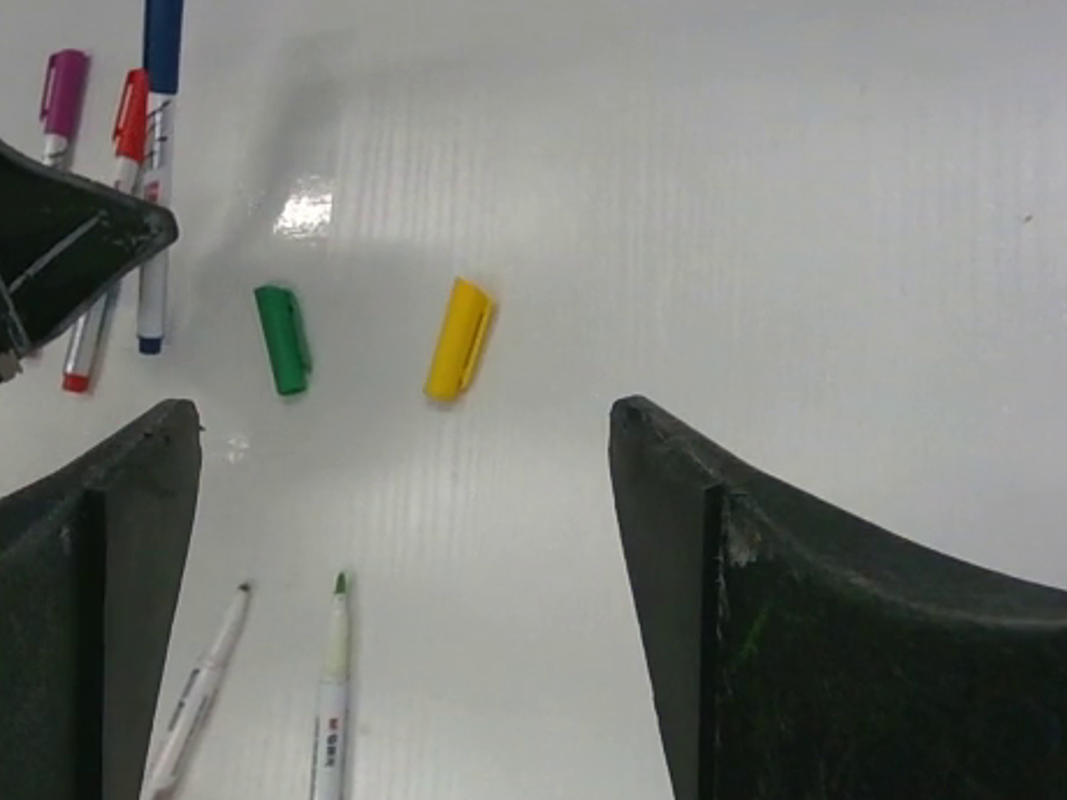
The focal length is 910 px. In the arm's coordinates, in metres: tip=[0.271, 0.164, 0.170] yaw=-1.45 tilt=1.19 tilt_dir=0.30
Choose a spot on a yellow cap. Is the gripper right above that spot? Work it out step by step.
Yellow cap: pixel (469, 309)
Where the gripper would land: (614, 484)
Gap right in the picture ≈ -0.043 m
Gap up in the picture ≈ 0.060 m
Picture right, in the arm's axes = (cos(yaw), sin(yaw)) = (cos(-1.45), sin(-1.45)) = (0.121, -0.993)
Picture up, in the arm's axes = (-sin(yaw), cos(yaw)) = (0.993, 0.121)
Move = gap right × picture right + gap up × picture up = -0.043 × (0.121, -0.993) + 0.060 × (0.993, 0.121) = (0.054, 0.050) m
New position = tip + move = (0.271, 0.164) + (0.054, 0.050) = (0.325, 0.214) m
Distance to move = √(0.054² + 0.050²) = 0.074 m
Lined up (within 0.02 m)? 0.074 ≥ 0.02, so no
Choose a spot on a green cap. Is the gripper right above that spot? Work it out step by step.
Green cap: pixel (279, 307)
Where the gripper would land: (614, 484)
Gap right in the picture ≈ -0.117 m
Gap up in the picture ≈ 0.069 m
Picture right, in the arm's axes = (cos(yaw), sin(yaw)) = (cos(-1.45), sin(-1.45)) = (0.121, -0.993)
Picture up, in the arm's axes = (-sin(yaw), cos(yaw)) = (0.993, 0.121)
Move = gap right × picture right + gap up × picture up = -0.117 × (0.121, -0.993) + 0.069 × (0.993, 0.121) = (0.054, 0.125) m
New position = tip + move = (0.271, 0.164) + (0.054, 0.125) = (0.325, 0.289) m
Distance to move = √(0.054² + 0.125²) = 0.136 m
Lined up (within 0.02 m)? 0.136 ≥ 0.02, so no
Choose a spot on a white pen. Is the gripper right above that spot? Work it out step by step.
White pen: pixel (200, 689)
Where the gripper would land: (614, 484)
Gap right in the picture ≈ -0.152 m
Gap up in the picture ≈ -0.068 m
Picture right, in the arm's axes = (cos(yaw), sin(yaw)) = (cos(-1.45), sin(-1.45)) = (0.121, -0.993)
Picture up, in the arm's axes = (-sin(yaw), cos(yaw)) = (0.993, 0.121)
Move = gap right × picture right + gap up × picture up = -0.152 × (0.121, -0.993) + (-0.068) × (0.993, 0.121) = (-0.086, 0.143) m
New position = tip + move = (0.271, 0.164) + (-0.086, 0.143) = (0.185, 0.307) m
Distance to move = √((-0.086)² + 0.143²) = 0.167 m
Lined up (within 0.02 m)? 0.167 ≥ 0.02, so no
